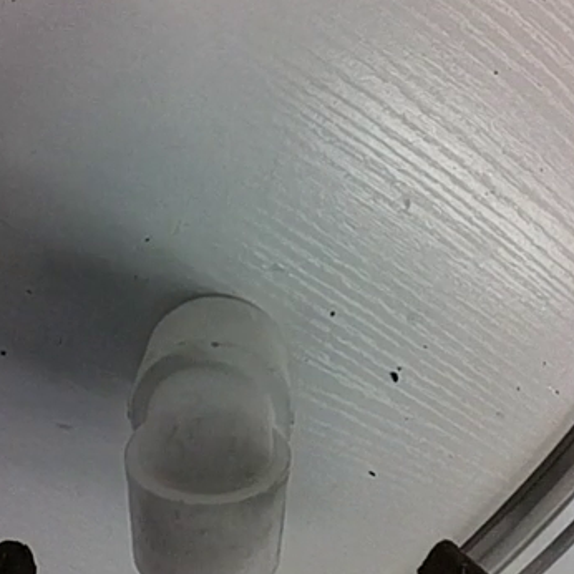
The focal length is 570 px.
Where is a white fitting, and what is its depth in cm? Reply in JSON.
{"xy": [208, 452], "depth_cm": 10.2}
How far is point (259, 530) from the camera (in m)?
0.103
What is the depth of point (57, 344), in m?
0.149
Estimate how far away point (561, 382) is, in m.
0.150
